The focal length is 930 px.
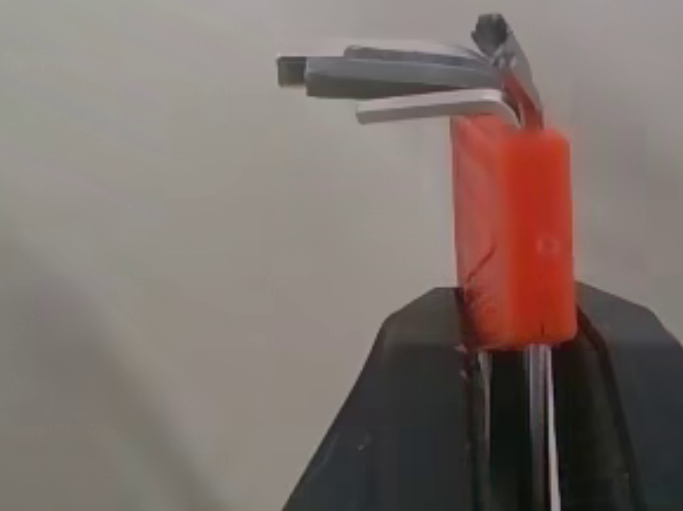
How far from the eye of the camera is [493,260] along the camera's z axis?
8.3 centimetres

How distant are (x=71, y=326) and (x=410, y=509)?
0.290 feet

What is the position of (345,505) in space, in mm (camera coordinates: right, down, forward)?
(0, 17, 65)

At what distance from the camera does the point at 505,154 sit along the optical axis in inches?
3.13

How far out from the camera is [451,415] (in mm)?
72

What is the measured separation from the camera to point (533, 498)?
7.8 centimetres

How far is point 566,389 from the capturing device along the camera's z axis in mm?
82

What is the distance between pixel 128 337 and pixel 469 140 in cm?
7.4

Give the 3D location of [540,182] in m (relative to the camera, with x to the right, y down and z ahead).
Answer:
(0.017, -0.006, 0.079)

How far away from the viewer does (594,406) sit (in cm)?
7.4

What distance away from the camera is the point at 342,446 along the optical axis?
0.230 ft

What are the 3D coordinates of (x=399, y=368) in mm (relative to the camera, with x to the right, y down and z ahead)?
(5, 10, 79)

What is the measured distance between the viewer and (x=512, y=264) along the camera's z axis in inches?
3.11

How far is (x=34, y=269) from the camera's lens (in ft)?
0.47
